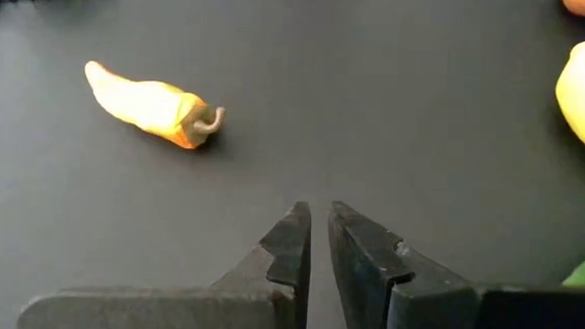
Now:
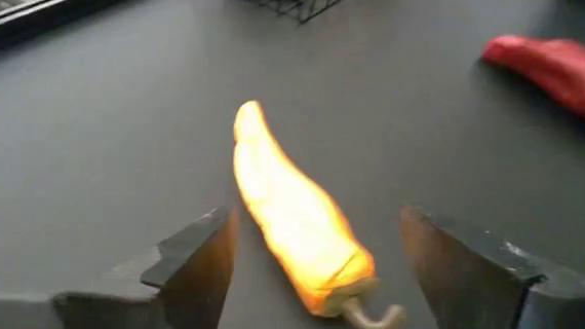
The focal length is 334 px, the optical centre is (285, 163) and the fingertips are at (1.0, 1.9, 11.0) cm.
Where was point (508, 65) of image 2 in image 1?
out of view
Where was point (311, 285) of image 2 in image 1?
[170, 127]
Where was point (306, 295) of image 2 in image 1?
[172, 136]
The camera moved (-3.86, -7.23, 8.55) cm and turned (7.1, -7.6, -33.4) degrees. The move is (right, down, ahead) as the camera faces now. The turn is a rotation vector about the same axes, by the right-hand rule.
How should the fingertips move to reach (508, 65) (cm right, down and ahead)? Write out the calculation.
Same point in image 1: out of view, so can't triangulate
Depth by eye ≈ 26.4 cm
Right of the camera ≈ 17.8 cm
Down from the camera ≈ -7.9 cm
From the fingertips = (right, down, depth) − fingertips = (17.8, -7.9, 26.4) − (1.0, 1.9, 11.0) = (16.8, -9.8, 15.4) cm
Between the fingers? no
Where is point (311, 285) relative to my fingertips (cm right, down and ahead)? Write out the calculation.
Same point in image 1: (170, 127)
Lens distortion: small
Corrected for the turn = (170, 127) rotated by (-7.1, 7.6, 33.4) degrees = (242, 124)
Disparity in y = 124 − 285 = -161 px
Pixels from centre = 124 − 163 = -39 px
Depth = (focal length × move down − pixels from centre × move ahead) ÷ disparity = (334 × (-7.23) − (-39) × 8.55) ÷ (-161) = (-2414.82 − (-333.45)) ÷ (-161) = -2081.37 ÷ (-161) = 12.9 cm
Right of the camera = (x − centre x) × depth ÷ focal length = (311 − 285) × 12.9 ÷ 334 = 1.0 cm
Down from the camera = (y − centre y) × depth ÷ focal length = (285 − 163) × 12.9 ÷ 334 = 4.7 cm
From the fingertips = (right, down, depth) − fingertips = (1.0, 4.7, 12.9) − (1.0, 1.9, 11.0) = (0.0, 2.8, 1.9) cm
Between the fingers? no
